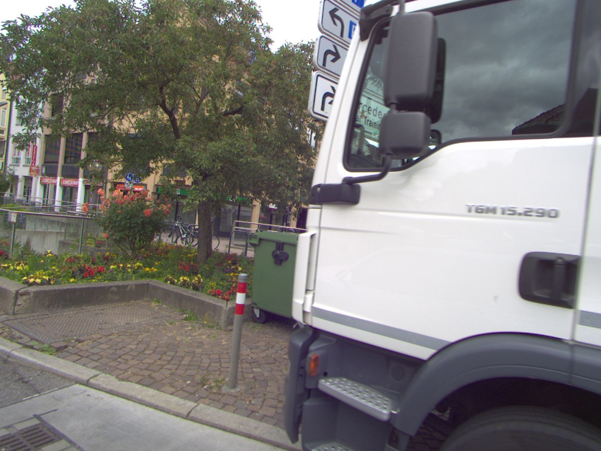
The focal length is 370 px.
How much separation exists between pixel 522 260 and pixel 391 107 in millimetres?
744

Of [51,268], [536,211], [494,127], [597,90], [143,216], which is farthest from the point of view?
[143,216]

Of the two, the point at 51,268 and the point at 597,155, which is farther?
the point at 51,268

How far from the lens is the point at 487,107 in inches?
59.0

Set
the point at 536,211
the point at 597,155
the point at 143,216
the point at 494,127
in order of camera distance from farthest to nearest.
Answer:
the point at 143,216
the point at 494,127
the point at 536,211
the point at 597,155

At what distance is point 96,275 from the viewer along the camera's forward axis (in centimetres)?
617

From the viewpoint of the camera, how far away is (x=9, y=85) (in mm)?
6174

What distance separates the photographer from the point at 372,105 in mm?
1589

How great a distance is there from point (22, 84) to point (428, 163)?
7343 millimetres

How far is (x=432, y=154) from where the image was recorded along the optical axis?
5.23 feet

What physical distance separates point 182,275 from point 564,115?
20.5ft

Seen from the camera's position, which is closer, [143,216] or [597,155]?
[597,155]

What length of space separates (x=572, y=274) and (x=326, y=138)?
122 cm

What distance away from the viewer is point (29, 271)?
6.22 meters

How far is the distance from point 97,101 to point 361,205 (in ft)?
18.0

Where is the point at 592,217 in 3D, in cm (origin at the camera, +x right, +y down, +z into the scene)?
(102, -3, 125)

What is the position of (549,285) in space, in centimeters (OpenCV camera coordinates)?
(87, 20, 126)

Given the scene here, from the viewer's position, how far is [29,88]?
20.0 ft

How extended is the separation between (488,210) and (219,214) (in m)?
10.9

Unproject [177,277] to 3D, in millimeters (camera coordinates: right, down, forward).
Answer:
(-2209, 906, 6735)

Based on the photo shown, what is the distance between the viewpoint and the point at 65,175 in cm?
3055

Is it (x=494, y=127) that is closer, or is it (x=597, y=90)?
(x=597, y=90)

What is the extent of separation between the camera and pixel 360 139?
6.07 feet
